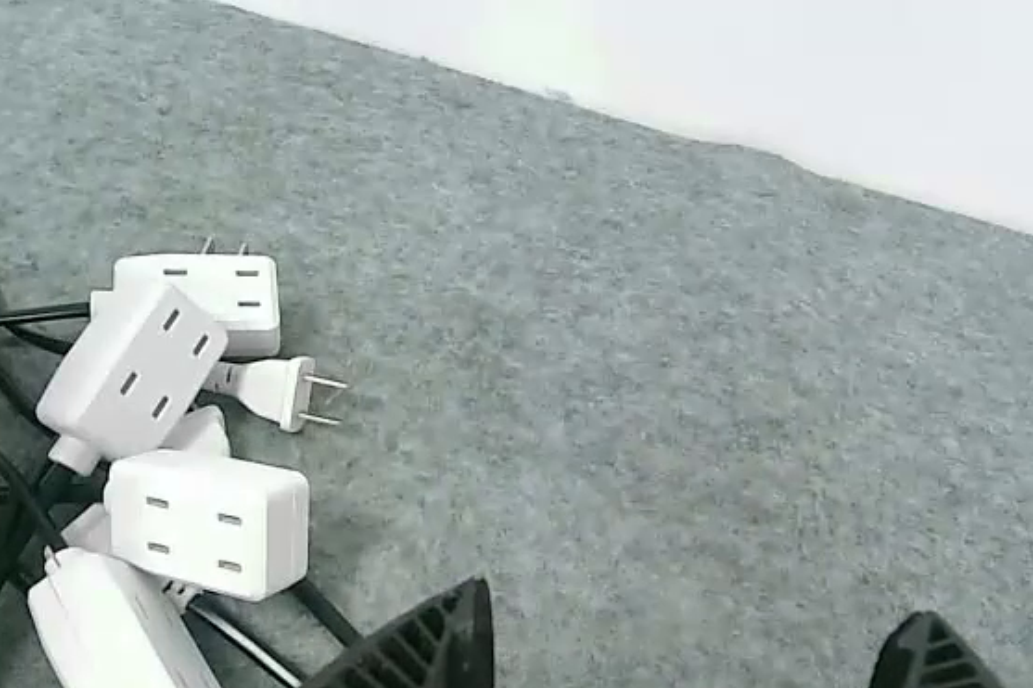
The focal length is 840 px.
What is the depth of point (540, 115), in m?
0.405
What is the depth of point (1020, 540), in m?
0.300
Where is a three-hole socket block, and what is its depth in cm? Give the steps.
Position in the image: (132, 369)
Endpoints: (74, 453), (188, 297)
Span in the image = √((188 - 74)² + (453 - 297)²) = 193 px
True span ≈ 5.3 cm
Distance = focal length · true span / span in the image = 840 · 5.3 / 193 = 23.1 cm
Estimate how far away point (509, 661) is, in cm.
24.1
